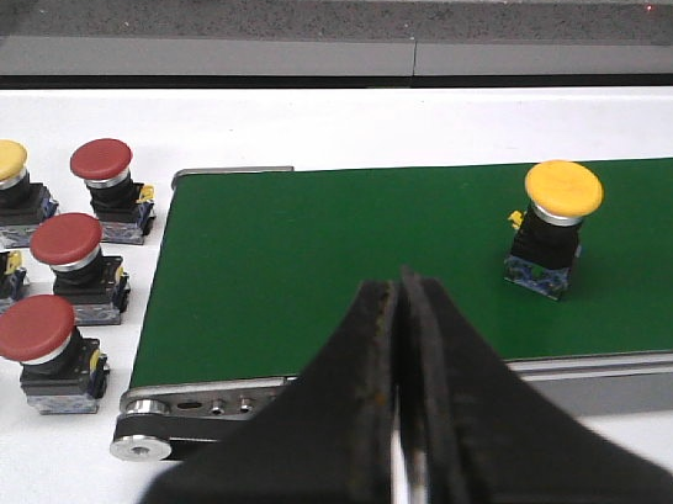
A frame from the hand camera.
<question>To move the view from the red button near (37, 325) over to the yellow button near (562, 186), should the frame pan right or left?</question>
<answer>right</answer>
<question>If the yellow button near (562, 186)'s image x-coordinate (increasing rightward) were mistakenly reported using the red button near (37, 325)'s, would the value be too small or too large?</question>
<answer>too small</answer>
